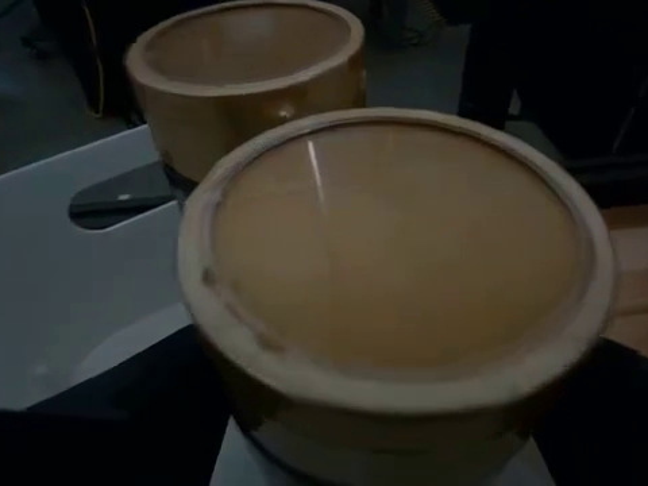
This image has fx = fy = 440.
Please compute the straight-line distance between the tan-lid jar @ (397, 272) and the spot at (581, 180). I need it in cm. 19.6 cm
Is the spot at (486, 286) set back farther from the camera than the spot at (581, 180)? no
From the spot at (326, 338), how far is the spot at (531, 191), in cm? 4.6 cm
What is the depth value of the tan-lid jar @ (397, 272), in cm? 7.8 cm
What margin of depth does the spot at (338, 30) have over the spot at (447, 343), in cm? 4.7 cm
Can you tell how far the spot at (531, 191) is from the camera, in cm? 8.0 cm
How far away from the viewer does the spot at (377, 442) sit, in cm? 5.8 cm
